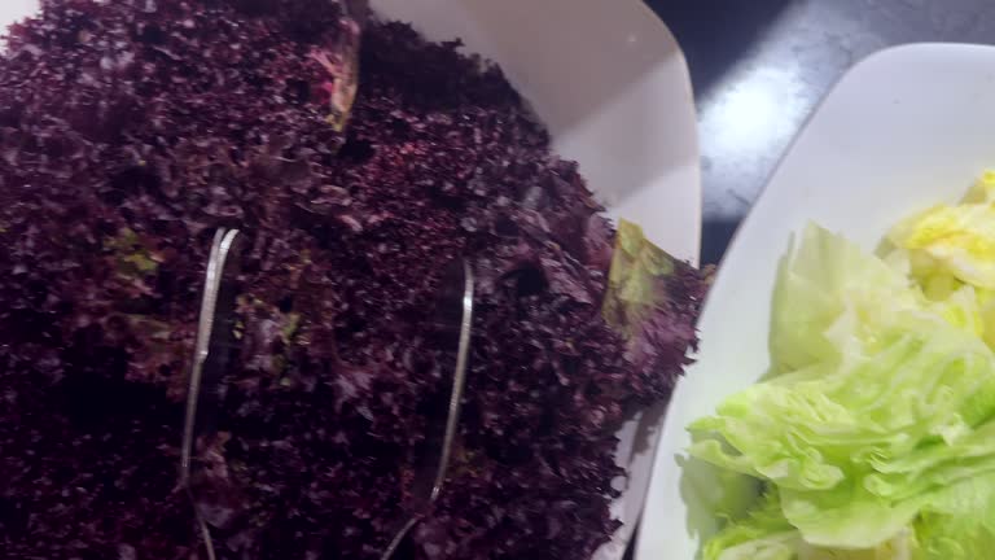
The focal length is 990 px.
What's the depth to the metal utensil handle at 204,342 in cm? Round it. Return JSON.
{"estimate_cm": 43}
